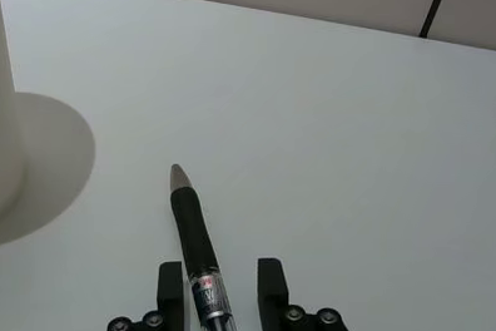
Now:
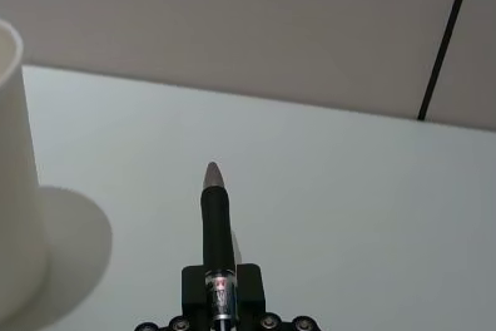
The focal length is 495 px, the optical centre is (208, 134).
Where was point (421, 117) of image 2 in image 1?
[423, 33]
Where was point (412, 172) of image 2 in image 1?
[414, 90]
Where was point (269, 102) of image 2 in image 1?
[264, 14]
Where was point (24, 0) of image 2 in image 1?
out of view
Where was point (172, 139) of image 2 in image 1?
[159, 50]
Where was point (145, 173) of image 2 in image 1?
[130, 83]
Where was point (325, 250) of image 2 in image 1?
[322, 165]
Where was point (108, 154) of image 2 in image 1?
[89, 63]
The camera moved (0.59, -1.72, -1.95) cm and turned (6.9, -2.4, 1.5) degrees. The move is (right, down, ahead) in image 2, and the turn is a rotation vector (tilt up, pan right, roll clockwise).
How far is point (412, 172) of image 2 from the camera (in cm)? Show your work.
Same point in image 1: (414, 90)
Lens distortion: small
Corrected for the turn = (414, 90) rotated by (-6.9, 2.4, -1.5) degrees = (437, 144)
Shift in y = 144 - 172 = -28 px
Pixels from centre = 144 - 134 = 10 px
Depth = (focal length · move down - pixels from centre · move ahead) / shift = (495 · (-1.72) - 10 · (-1.95)) / (-28) = (-851.4 - (-19.5)) / (-28) = -831.9 / (-28) = 29.7 cm
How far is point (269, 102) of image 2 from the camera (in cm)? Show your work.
Same point in image 1: (264, 14)
Lens distortion: small
Corrected for the turn = (264, 14) rotated by (-6.9, 2.4, -1.5) degrees = (281, 73)
Shift in y = 73 - 102 = -29 px
Pixels from centre = 73 - 134 = -61 px
Depth = (focal length · move down - pixels from centre · move ahead) / shift = (495 · (-1.72) - (-61) · (-1.95)) / (-29) = (-851.4 - 118.95) / (-29) = -970.35 / (-29) = 33.5 cm
